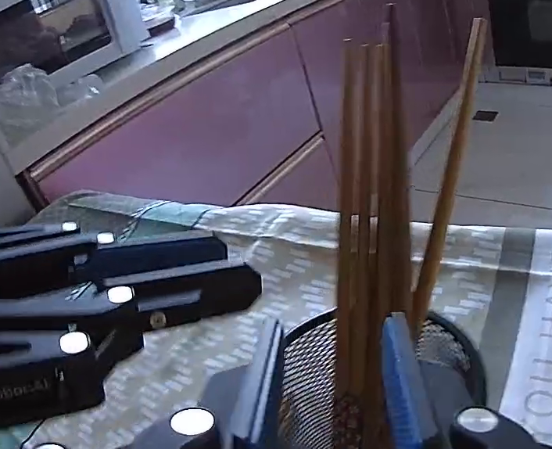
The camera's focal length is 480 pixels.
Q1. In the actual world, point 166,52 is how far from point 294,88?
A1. 15.0in

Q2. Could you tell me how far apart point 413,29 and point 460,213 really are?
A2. 27.5in

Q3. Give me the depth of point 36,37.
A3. 31.6in

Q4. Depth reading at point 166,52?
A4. 34.1in

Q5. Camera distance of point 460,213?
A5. 58.4in

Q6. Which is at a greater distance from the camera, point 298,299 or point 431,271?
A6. point 298,299

